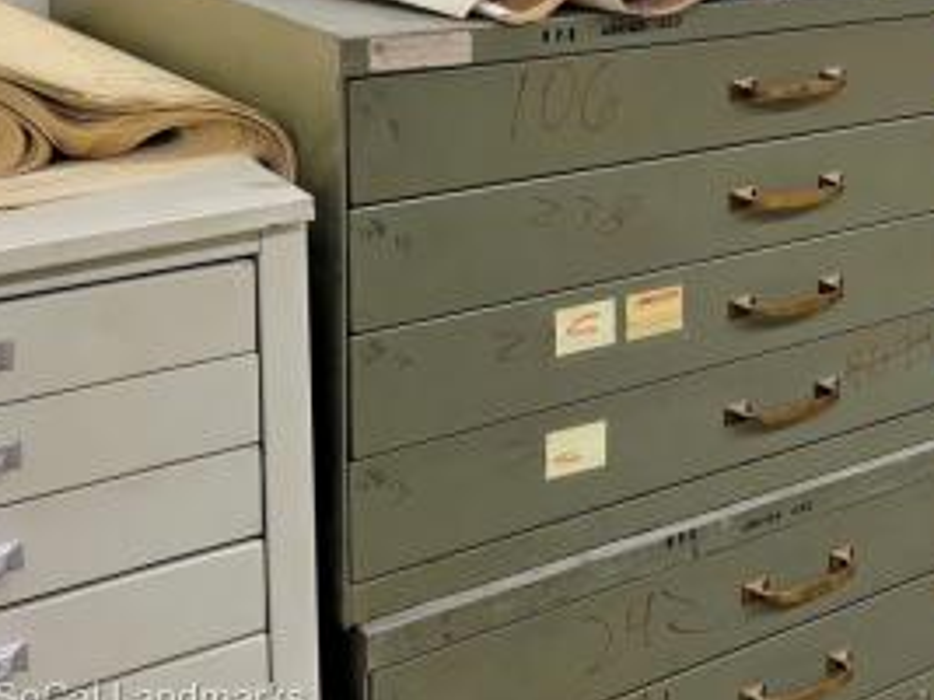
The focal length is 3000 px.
Estimate the distance between the camera and the metal drawer handle near [785, 411].
Approximately 2.5 m.
Check whether the distance from the camera to the shallow drawer near [830, 82] exceeds 5 m. (yes/no)
no
Tell me how far it is between the metal drawer handle near [785, 411] and the shallow drawer near [830, 82].
Best guess: 0.3 m.
Please tell me the depth of the point at [194, 281] as seen from the camera.
2.1 m or so.
Judging from the image, how far is the point at [204, 432] from the point at [127, 551]?
The distance is about 0.1 m.
